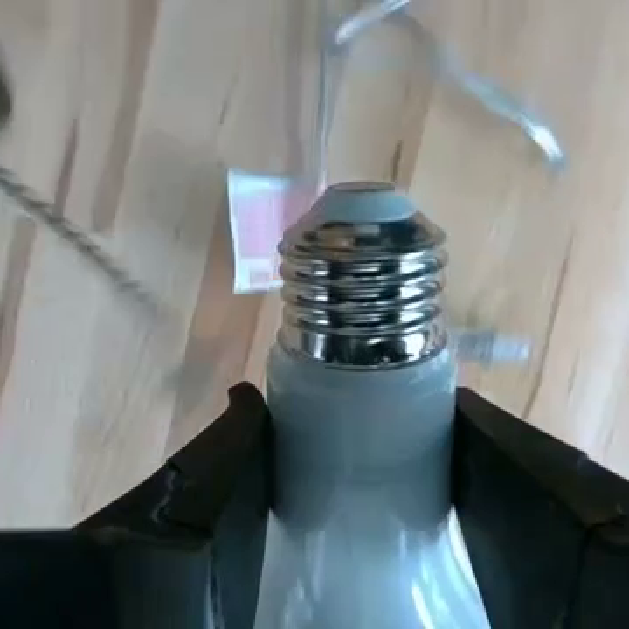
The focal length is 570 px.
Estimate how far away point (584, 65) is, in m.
0.274
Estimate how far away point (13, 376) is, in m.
0.261
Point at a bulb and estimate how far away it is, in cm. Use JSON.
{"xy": [364, 568], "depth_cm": 8.8}
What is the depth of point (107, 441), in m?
0.271
